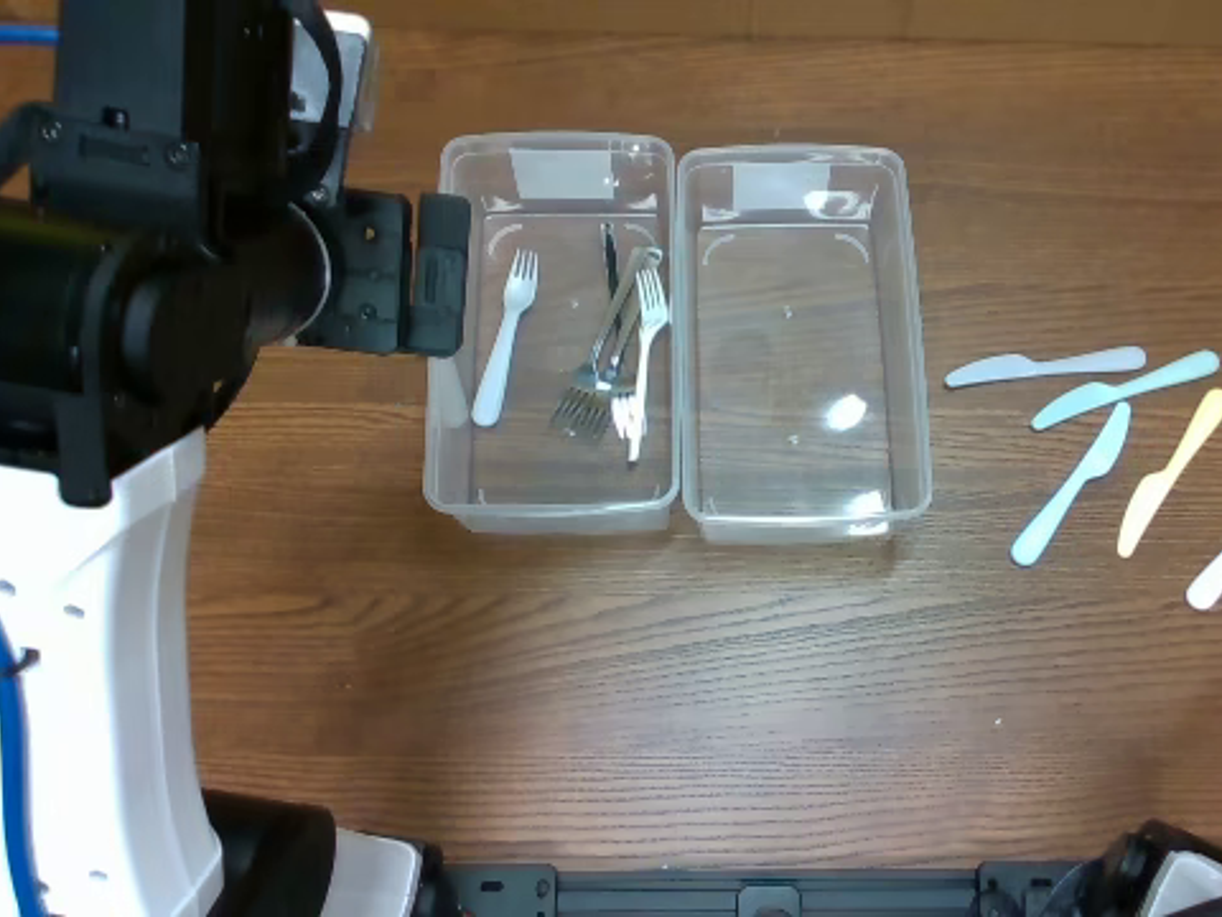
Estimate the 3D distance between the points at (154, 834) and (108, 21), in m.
0.245
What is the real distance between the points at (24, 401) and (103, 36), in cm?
11.0
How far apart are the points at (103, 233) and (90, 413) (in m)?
0.046
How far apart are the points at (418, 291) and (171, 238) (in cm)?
17.9
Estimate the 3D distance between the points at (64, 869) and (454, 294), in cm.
25.3
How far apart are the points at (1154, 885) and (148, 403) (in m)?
0.610
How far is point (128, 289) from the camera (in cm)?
29.6
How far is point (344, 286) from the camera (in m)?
0.468
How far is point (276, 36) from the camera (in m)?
0.363
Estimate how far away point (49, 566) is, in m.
0.312
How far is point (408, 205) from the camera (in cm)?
46.9
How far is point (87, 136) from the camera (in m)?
0.335
